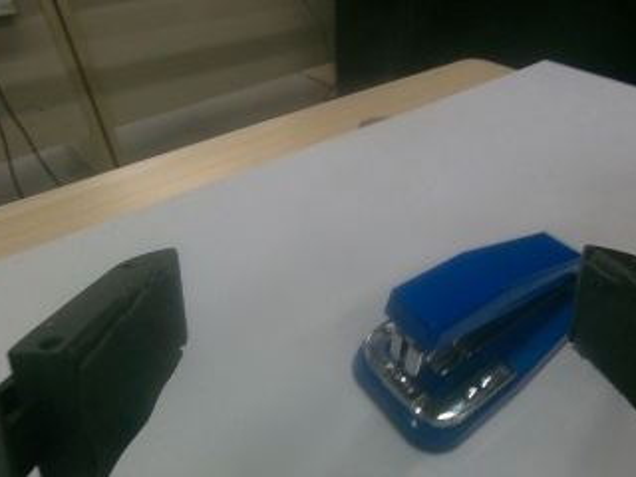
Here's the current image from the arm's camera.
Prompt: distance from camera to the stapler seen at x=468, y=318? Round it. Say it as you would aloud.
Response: six inches

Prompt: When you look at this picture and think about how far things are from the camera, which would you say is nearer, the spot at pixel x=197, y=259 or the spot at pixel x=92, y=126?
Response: the spot at pixel x=197, y=259

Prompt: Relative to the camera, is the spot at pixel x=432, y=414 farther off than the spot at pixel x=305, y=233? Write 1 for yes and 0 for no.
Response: 0

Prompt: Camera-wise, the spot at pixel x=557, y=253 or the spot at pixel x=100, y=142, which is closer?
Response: the spot at pixel x=557, y=253

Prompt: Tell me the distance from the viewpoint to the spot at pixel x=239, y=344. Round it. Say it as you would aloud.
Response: eight inches

